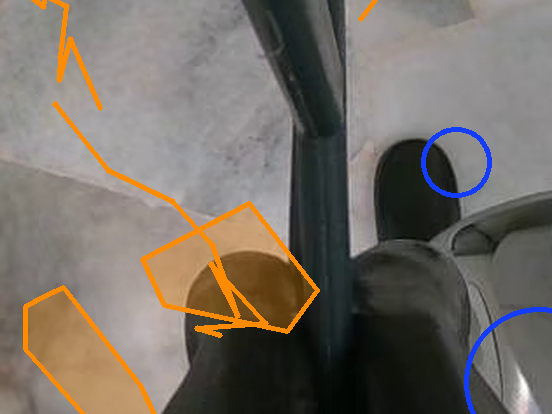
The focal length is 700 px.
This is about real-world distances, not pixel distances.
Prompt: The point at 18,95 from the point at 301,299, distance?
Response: 635 mm

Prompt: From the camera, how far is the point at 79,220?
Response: 662 mm

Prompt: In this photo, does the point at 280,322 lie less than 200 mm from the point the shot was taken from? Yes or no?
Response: yes

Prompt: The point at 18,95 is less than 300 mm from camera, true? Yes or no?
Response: no

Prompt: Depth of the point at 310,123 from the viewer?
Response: 72 mm

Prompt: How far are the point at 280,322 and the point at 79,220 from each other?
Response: 610 mm

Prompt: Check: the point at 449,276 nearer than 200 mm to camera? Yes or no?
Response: yes

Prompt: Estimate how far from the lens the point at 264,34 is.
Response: 70 mm

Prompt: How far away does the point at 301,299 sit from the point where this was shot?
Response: 81 mm

